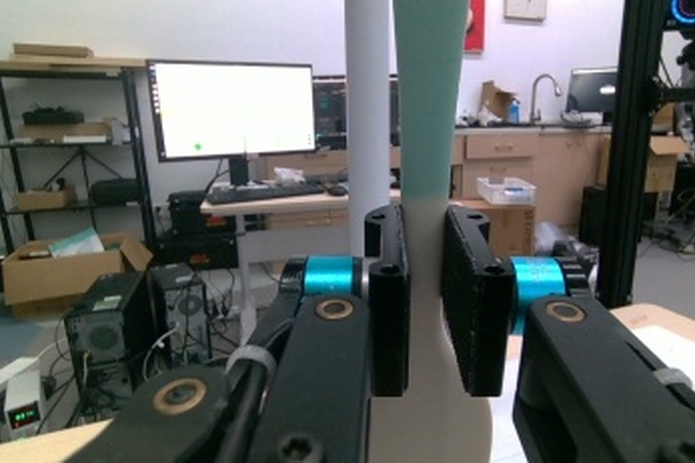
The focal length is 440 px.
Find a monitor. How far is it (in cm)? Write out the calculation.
Location: (231, 107)
Endpoints: (155, 122), (313, 122)
Size in the image = 313 - 155 = 158 px
Real size ≈ 59.9 cm
Distance from the camera = focal length · real size / size in the image = 440 · 59.9 / 158 = 166.8 cm
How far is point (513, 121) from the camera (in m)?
3.358
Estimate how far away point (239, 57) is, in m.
2.799
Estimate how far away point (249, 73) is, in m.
1.684
